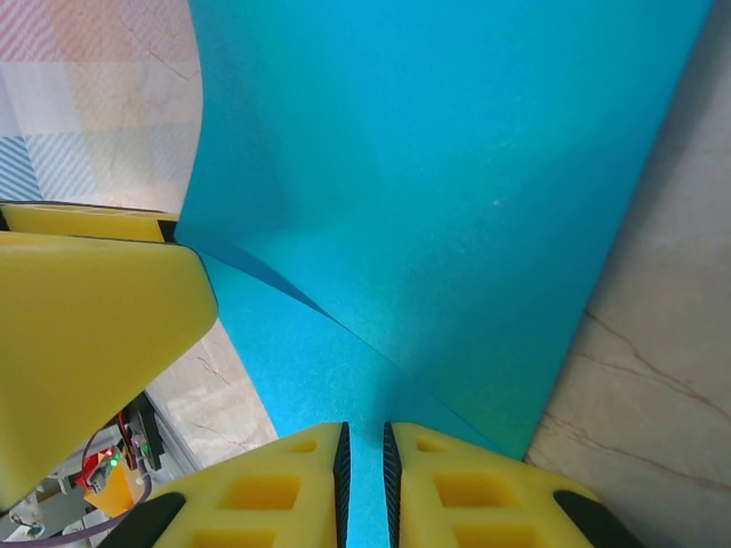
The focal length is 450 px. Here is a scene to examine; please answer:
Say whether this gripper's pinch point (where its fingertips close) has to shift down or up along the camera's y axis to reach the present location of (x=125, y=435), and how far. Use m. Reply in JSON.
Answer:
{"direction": "down", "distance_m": 0.112}

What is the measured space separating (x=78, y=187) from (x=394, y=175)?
0.338m

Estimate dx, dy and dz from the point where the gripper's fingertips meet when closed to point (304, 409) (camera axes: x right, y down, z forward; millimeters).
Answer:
(-16, 0, 25)

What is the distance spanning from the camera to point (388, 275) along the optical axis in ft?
0.258

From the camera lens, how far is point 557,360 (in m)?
0.061

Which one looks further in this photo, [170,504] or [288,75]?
[288,75]

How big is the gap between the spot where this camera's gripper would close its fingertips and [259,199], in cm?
5.9

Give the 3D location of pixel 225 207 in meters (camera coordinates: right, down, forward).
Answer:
(-0.034, -0.017, 0.114)

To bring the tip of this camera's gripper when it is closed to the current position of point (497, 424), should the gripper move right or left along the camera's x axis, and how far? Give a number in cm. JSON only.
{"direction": "right", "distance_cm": 2.0}

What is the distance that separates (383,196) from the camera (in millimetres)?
75

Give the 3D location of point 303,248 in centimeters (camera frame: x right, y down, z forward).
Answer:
(-1.2, -0.6, 9.7)

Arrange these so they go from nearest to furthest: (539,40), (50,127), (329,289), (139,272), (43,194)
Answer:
1. (539,40)
2. (139,272)
3. (329,289)
4. (50,127)
5. (43,194)

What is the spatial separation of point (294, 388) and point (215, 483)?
54 mm

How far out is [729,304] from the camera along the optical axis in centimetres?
4.5

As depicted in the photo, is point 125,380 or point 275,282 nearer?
point 125,380

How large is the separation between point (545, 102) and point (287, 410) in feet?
0.341

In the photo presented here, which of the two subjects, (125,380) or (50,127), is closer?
(125,380)

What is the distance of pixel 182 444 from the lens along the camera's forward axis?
30.2cm

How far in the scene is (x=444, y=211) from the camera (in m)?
0.066

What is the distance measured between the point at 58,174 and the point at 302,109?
1.320 feet

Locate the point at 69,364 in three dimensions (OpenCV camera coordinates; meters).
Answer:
(-0.040, 0.012, 0.062)

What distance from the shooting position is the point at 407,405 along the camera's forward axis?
85 millimetres

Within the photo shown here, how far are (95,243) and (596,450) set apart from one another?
81 millimetres

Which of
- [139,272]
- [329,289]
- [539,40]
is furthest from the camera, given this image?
[329,289]

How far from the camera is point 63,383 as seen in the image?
0.061m

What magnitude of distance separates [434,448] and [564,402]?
0.025 meters

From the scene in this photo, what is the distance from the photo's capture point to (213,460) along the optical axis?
241 millimetres
